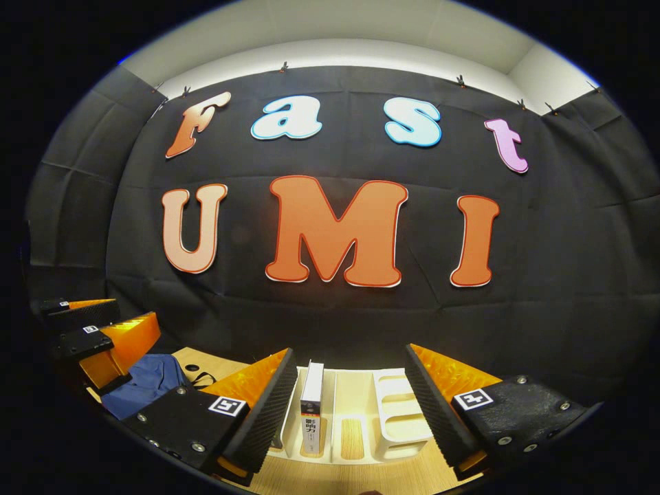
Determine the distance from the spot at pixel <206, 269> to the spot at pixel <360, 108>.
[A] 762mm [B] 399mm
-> [A]
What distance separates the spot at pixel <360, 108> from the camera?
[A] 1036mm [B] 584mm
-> [B]
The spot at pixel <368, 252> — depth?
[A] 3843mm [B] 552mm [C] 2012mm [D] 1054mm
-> [B]
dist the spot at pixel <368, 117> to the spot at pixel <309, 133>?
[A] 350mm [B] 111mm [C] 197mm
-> [C]
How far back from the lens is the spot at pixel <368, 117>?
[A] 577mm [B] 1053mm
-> [A]
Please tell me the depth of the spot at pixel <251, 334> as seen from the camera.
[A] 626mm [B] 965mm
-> [A]
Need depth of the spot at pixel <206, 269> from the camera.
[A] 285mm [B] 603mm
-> [B]
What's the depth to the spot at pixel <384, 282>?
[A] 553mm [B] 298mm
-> [A]
